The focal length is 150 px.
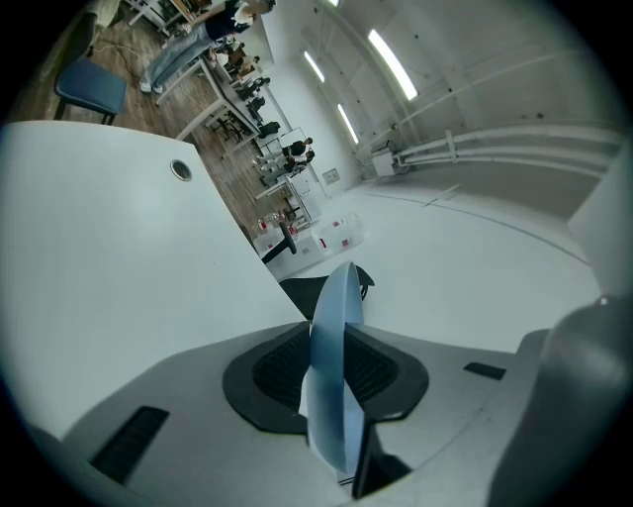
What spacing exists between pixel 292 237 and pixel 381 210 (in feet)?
4.128

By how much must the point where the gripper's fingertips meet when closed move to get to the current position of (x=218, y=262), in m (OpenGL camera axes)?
(-0.229, 0.030, -0.175)

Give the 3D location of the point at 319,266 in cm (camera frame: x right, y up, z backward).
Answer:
(-1.0, -14.4, -142.5)

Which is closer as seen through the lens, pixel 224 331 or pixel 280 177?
pixel 224 331

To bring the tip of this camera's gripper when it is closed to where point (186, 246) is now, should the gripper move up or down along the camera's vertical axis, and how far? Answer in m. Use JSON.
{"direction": "up", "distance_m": 0.064}

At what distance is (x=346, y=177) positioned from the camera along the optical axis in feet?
17.081

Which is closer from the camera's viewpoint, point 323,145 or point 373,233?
point 373,233

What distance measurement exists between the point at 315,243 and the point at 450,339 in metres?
1.203

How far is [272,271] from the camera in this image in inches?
57.82

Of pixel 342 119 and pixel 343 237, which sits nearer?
pixel 343 237

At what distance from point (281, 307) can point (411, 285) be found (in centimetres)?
68.9

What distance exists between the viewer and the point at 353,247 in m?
1.448

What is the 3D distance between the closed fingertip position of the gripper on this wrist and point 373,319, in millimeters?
697

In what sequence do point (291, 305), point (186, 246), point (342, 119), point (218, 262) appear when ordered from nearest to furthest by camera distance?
point (186, 246), point (218, 262), point (291, 305), point (342, 119)

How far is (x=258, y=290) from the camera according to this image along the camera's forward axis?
0.383 m

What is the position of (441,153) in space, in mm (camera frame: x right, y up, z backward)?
(1548, 1258, -1405)

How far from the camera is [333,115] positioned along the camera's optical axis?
4176 millimetres

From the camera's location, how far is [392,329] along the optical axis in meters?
0.599

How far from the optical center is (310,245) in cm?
140.3

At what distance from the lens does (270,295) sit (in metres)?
0.424

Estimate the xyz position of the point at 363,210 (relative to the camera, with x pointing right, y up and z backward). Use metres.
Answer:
(0.681, 0.665, -2.310)

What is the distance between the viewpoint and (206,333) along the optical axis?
7.45 inches

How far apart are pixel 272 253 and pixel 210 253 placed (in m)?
0.811

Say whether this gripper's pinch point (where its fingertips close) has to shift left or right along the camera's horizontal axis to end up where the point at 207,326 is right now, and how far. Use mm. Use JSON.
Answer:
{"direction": "left", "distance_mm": 196}

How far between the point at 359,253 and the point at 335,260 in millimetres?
229

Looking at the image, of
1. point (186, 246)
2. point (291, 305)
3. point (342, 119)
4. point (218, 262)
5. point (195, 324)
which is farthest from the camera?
point (342, 119)

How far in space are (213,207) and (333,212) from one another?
2961mm
